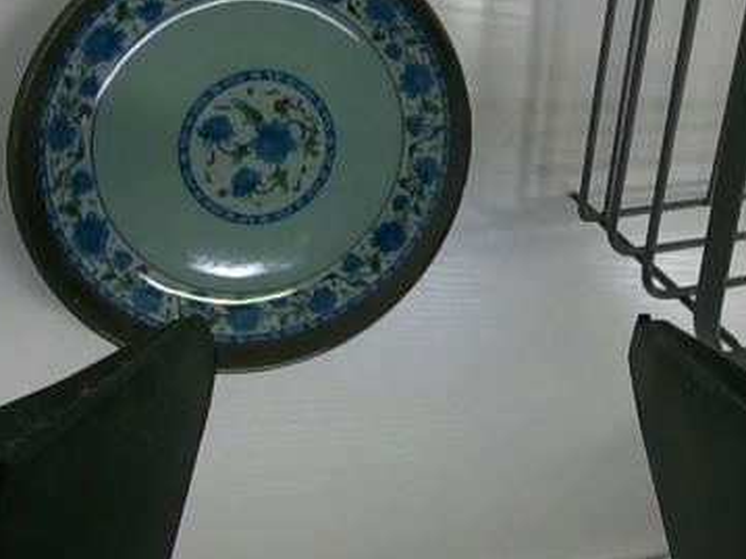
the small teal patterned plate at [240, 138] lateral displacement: Left: 0.064 meters.
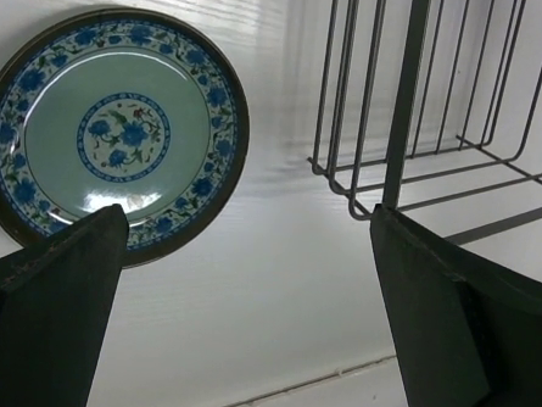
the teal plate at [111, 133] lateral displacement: Left: 0.081 meters.
